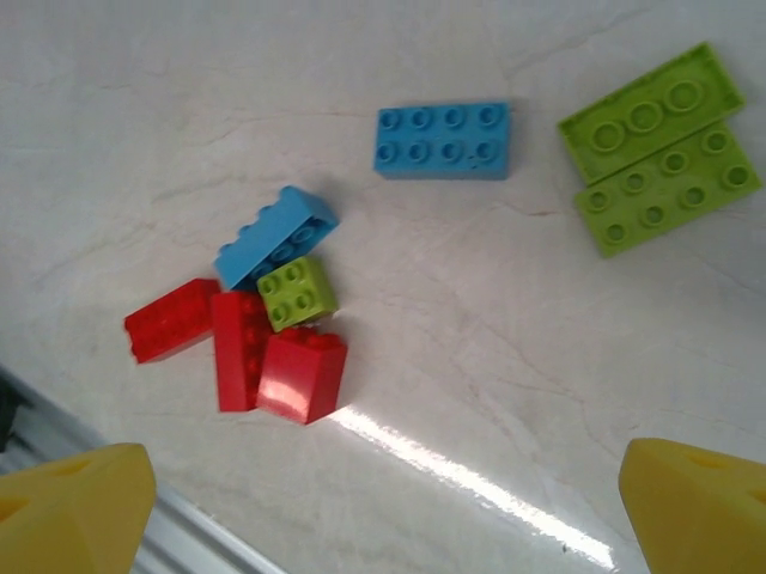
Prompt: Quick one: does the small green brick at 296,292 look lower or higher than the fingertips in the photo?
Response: higher

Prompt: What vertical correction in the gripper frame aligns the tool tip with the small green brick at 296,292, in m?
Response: 0.039 m down

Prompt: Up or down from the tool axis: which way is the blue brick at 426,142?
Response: up

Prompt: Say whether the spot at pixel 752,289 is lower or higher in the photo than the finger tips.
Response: higher

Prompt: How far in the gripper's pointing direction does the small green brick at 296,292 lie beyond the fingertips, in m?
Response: 0.155 m

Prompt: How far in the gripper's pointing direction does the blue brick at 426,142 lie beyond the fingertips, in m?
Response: 0.166 m

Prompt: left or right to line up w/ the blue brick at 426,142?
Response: right

